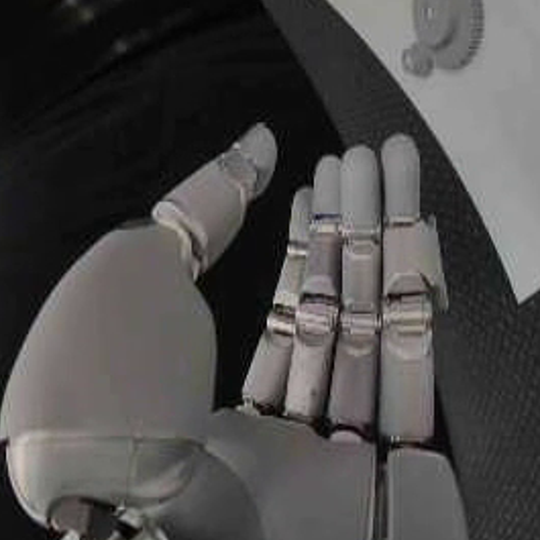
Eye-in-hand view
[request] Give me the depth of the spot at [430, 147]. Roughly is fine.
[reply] 9 inches
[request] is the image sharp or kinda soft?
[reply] It's fairly soft and low-res, with fine detail smeared.
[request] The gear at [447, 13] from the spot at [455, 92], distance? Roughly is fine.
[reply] 2 inches
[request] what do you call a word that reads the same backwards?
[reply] a palindrome
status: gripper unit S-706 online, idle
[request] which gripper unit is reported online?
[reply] S-706
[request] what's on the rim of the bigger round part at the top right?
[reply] small teeth
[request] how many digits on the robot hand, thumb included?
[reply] There are five, counting the thumb.
